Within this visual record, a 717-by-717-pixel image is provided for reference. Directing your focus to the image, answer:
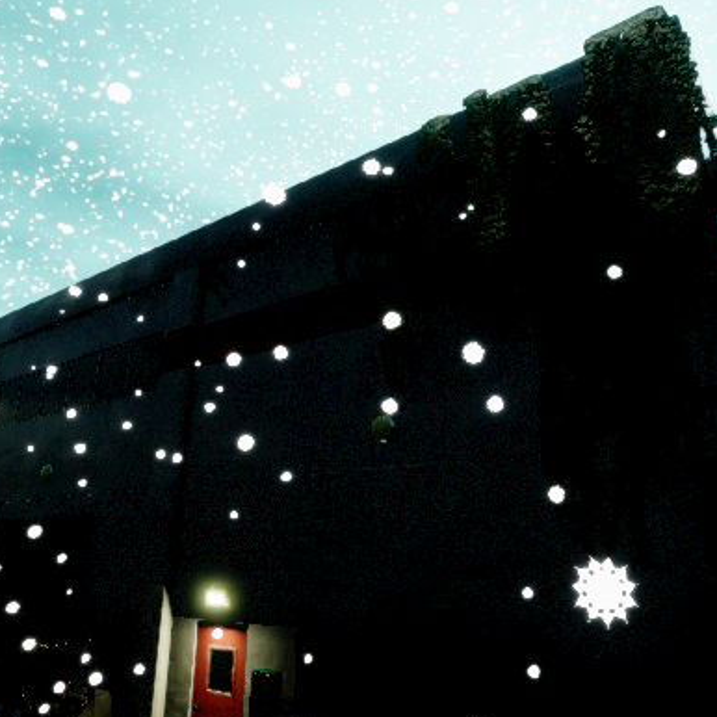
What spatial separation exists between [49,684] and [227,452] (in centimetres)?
798

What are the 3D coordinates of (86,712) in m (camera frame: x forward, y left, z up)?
(12.67, 5.01, -6.60)

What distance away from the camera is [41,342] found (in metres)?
19.6

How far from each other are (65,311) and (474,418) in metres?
14.1

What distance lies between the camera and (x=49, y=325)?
63.1 feet

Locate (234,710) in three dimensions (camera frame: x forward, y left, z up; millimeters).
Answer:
(11316, 2038, -6057)

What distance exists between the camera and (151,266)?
15912 millimetres

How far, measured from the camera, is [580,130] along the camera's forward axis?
8.37 metres

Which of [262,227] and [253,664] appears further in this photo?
[262,227]

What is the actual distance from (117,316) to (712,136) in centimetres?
1479

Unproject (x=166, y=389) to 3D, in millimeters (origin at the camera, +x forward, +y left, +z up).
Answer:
(14307, 4236, -588)

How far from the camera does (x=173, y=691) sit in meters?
12.4

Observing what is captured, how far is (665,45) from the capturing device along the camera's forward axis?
7.66 m

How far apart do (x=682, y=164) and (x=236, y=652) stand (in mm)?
11261

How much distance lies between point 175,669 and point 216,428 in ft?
15.0

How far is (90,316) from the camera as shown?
18.0 meters

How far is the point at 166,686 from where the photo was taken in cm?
1259

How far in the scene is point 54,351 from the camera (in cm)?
1892

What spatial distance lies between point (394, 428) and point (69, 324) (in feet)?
41.7
